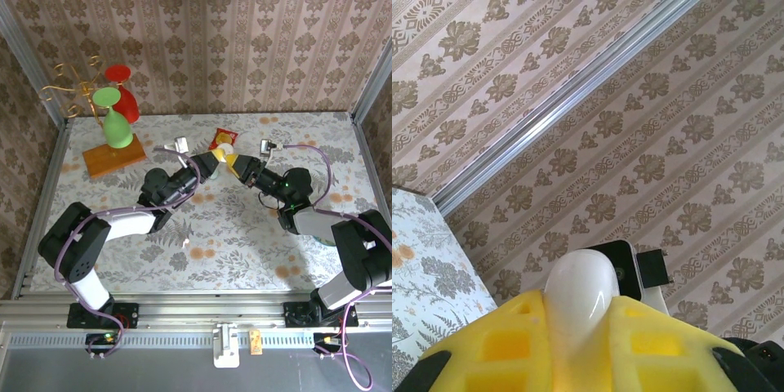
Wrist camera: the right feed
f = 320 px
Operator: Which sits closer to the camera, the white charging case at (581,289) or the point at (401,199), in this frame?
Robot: the white charging case at (581,289)
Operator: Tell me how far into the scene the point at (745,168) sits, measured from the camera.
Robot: 65.9cm
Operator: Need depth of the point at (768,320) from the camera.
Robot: 59.8cm
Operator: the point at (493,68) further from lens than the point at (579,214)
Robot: no
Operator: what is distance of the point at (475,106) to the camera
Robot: 61.4cm
